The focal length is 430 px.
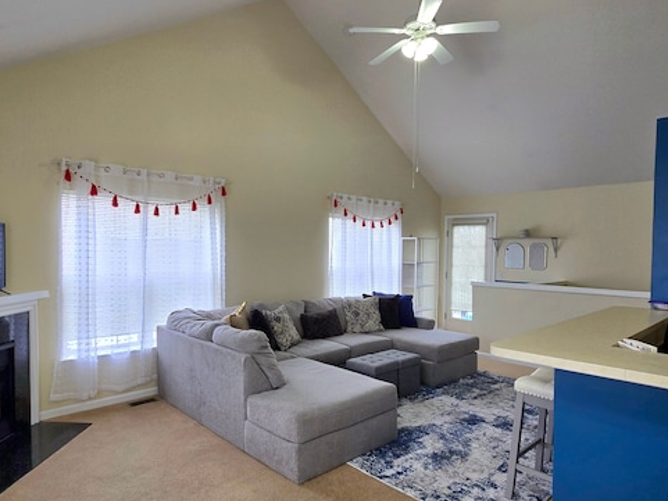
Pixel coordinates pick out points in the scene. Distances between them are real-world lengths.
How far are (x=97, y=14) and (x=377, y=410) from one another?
3.33 meters

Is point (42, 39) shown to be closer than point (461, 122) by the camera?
Yes

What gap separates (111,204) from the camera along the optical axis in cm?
353

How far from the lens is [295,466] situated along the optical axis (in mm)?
2506

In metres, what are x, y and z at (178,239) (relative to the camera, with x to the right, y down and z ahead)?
(-1.49, -0.10, 3.98)

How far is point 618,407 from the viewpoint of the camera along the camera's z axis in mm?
1738

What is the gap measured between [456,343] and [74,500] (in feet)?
11.9

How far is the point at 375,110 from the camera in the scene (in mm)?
5988

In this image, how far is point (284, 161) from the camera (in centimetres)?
493

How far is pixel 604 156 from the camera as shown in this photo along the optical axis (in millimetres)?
5253

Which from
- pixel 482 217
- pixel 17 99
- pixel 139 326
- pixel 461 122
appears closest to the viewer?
pixel 17 99

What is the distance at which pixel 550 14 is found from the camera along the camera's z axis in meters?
4.02

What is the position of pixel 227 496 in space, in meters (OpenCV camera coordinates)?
(-0.61, 1.39, 2.34)

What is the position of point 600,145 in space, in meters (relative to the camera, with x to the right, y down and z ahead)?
(2.92, -1.16, 5.14)

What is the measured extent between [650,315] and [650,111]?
106 inches

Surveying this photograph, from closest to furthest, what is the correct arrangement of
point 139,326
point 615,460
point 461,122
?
point 615,460, point 139,326, point 461,122

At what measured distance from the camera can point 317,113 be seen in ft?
17.4

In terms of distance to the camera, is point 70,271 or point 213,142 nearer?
point 70,271

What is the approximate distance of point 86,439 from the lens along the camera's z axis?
116 inches

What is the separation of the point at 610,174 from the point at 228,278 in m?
4.65

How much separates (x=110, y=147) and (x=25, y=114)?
65 cm

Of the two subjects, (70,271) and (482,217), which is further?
(482,217)

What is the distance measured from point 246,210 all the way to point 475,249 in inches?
154
